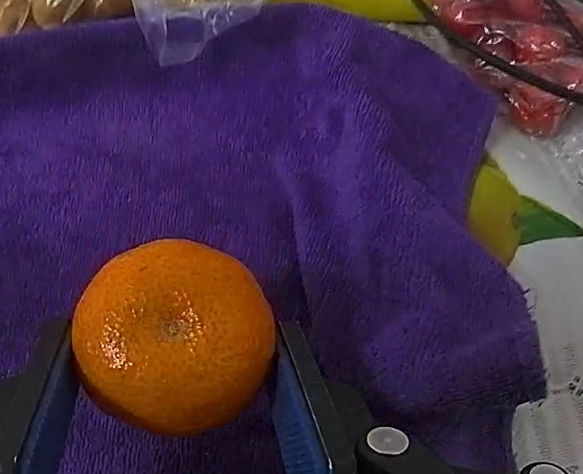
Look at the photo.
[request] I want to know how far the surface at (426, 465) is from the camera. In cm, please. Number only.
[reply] 7.7
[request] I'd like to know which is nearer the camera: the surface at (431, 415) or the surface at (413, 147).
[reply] surface at (431, 415)
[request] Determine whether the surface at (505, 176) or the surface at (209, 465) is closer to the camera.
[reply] surface at (209, 465)
